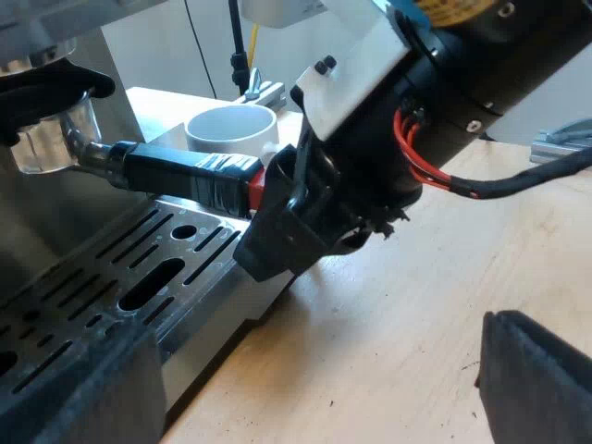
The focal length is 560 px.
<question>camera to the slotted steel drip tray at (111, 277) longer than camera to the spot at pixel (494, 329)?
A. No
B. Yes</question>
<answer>B</answer>
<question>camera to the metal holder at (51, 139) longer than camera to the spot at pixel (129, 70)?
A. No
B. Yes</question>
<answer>A</answer>
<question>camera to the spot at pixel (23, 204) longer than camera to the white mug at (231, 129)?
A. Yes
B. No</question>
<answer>B</answer>
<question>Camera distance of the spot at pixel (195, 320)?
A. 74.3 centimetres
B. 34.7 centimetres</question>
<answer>B</answer>
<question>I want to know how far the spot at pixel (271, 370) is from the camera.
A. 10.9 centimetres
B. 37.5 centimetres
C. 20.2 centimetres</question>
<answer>B</answer>
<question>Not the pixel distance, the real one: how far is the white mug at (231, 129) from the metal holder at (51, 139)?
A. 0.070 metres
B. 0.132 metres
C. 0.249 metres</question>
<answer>C</answer>
